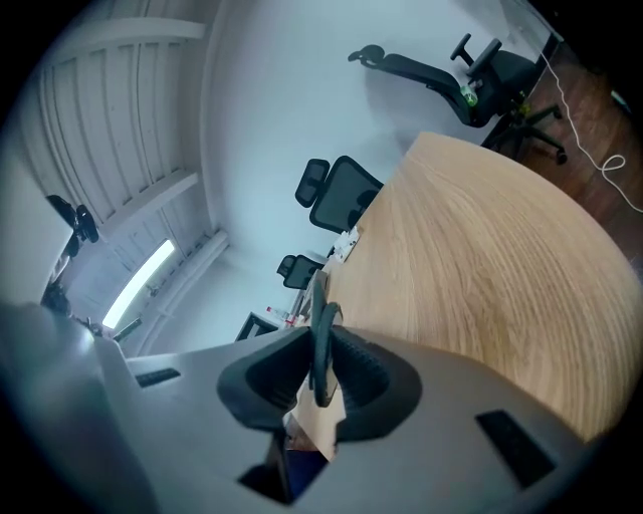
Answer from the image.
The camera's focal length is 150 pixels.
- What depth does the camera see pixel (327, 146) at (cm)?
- 118 centimeters
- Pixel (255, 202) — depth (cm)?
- 187 centimeters
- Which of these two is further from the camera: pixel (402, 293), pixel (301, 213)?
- Pixel (301, 213)
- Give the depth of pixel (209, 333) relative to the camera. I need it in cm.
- 221 centimeters
